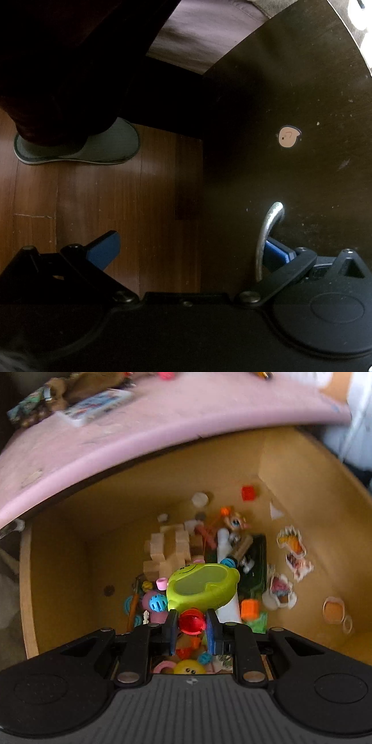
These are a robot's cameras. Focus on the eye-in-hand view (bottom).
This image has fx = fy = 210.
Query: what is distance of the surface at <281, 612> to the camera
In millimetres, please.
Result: 259 mm
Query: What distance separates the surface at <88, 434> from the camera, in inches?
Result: 6.1 in
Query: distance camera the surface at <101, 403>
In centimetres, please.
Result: 17.5 cm
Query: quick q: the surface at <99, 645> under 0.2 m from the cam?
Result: Yes
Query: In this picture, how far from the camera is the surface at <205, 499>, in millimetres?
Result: 340 mm
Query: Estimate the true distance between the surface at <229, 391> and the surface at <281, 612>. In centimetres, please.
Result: 27.6 cm
